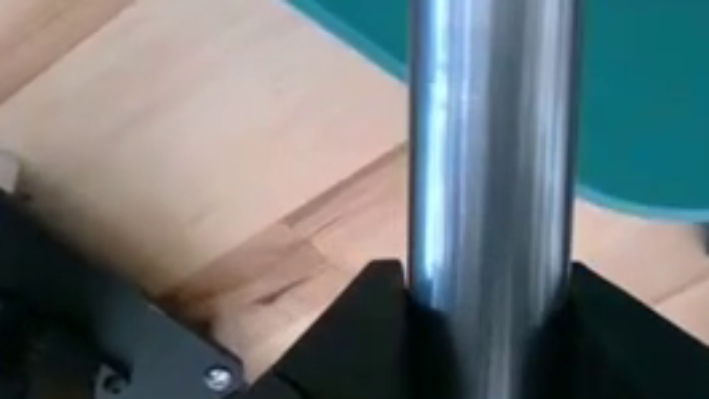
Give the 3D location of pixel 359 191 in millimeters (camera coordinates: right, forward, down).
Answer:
(2, 310, -3)

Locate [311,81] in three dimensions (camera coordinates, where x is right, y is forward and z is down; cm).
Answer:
(-1.3, 27.9, -3.8)

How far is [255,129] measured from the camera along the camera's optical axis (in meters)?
0.29

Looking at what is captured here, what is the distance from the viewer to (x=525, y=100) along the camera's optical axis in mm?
84

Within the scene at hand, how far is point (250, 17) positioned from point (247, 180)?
2.51 inches

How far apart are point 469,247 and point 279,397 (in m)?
0.03

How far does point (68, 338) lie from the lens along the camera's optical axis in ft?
0.97

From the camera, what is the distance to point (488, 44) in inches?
3.26

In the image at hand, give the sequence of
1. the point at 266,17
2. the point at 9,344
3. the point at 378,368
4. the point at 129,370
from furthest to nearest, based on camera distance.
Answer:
the point at 129,370, the point at 9,344, the point at 266,17, the point at 378,368

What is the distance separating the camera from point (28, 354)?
0.29 m

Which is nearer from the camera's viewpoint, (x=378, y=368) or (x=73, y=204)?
(x=378, y=368)

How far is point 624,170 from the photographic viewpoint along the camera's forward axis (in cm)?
16.7

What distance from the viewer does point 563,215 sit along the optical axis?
89 mm

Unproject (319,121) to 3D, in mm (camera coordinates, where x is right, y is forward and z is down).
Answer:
(-11, 290, -26)

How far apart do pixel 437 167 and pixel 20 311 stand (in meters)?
0.24

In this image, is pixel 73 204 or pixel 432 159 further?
pixel 73 204

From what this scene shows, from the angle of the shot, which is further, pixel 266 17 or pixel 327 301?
pixel 327 301

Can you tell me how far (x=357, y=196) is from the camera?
312mm

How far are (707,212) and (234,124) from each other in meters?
0.17

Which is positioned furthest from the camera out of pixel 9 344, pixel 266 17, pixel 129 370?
pixel 129 370

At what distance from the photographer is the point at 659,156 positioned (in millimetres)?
169

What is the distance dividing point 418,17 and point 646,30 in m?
0.12
